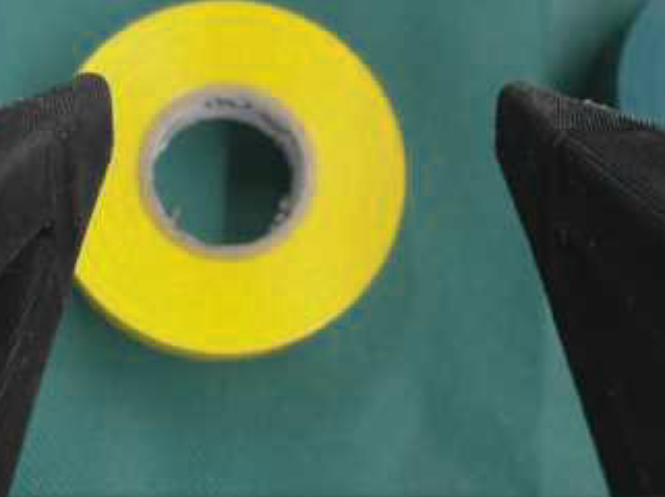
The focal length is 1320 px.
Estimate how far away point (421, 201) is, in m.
0.292
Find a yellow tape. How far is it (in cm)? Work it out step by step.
Location: (251, 63)
Edges: (236, 356), (247, 2)
Size in the image = √((247 − 236)² + (356 − 2)²) = 354 px
True size ≈ 7.4 cm
Depth = focal length × true size / size in the image = 1320 × 7.4 / 354 = 27.6 cm
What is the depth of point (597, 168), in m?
0.130
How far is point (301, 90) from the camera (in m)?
0.277
